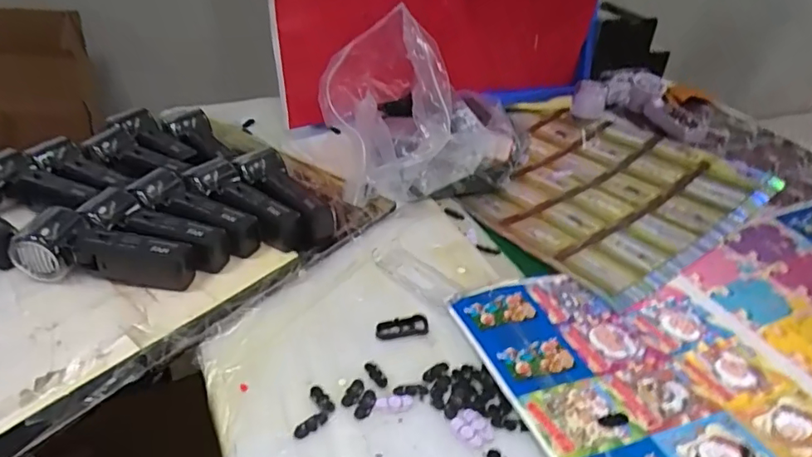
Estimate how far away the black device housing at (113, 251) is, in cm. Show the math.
Edge pixels: (9, 244), (195, 258)
True size: about 18.4 cm
Apparent size = sqrt((195 - 9)^2 + (258 - 244)^2) = 187 px
Focal length: about 550 px
Distance from the camera = focal length * true size / apparent size = 550 * 18.4 / 187 = 54.1 cm
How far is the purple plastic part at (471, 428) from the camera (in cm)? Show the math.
Edge pixels: (455, 416), (491, 441)
True size: about 3.5 cm
Apparent size = sqrt((491 - 455)^2 + (441 - 416)^2) = 44 px
Distance from the camera = focal length * true size / apparent size = 550 * 3.5 / 44 = 43.8 cm
